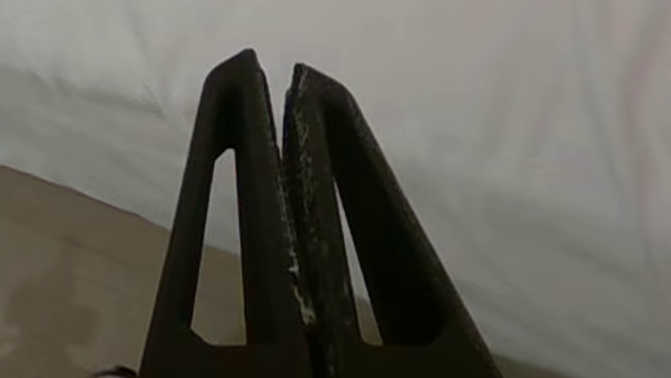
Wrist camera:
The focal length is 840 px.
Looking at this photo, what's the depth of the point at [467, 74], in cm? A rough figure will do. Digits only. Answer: 32
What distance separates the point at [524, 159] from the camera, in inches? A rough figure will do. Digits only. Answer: 12
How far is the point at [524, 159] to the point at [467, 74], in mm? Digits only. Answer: 37
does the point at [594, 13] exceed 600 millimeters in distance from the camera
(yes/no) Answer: No
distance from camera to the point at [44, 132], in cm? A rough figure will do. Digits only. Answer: 51
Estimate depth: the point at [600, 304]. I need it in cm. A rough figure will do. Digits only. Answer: 34
